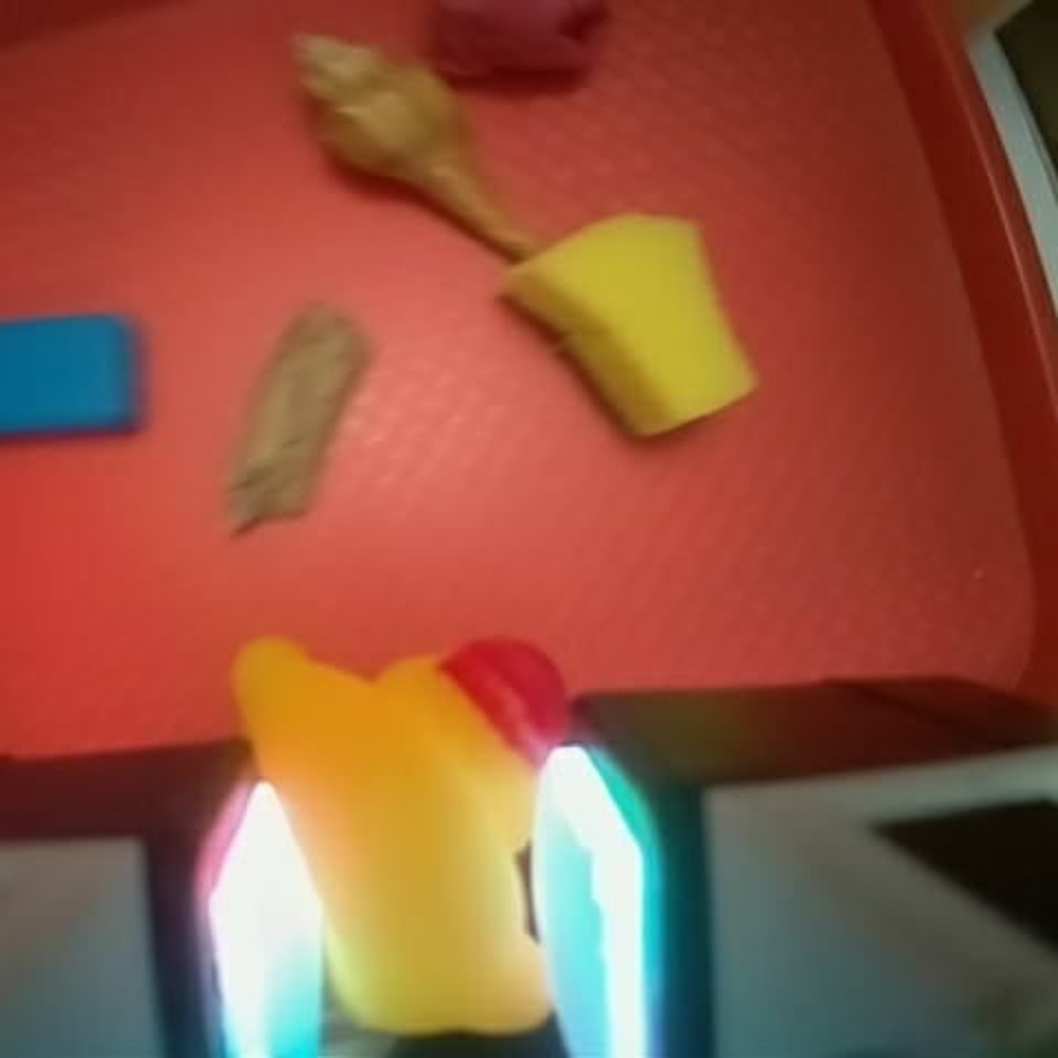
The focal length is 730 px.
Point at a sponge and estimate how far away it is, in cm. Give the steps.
Pixel: (627, 292)
Edges: (584, 229), (682, 424)
Span in pixels = √((682 - 584)² + (424 - 229)²) = 218 px
Physical span ≈ 5.4 cm
Distance from the camera = focal length × physical span / span in pixels = 730 × 5.4 / 218 = 18.1 cm
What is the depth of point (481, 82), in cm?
20.6
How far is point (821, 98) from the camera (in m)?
0.211
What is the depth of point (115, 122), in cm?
20.3
